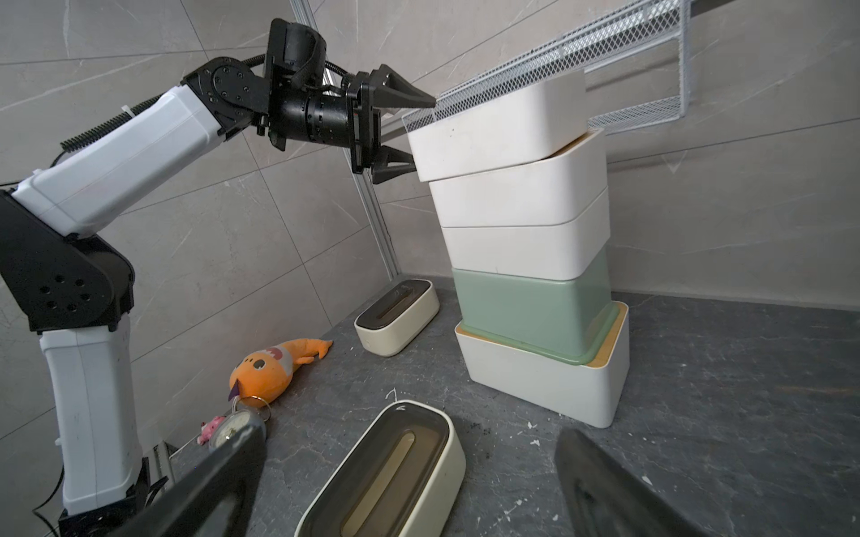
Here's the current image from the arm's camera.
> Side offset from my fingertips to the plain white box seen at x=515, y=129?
Right: 9.1 cm.
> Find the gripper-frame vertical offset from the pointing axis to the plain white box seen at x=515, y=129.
Up: 7.2 cm.
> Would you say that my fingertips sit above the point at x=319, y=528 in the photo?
Yes.
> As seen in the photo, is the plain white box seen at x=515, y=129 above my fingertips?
Yes.
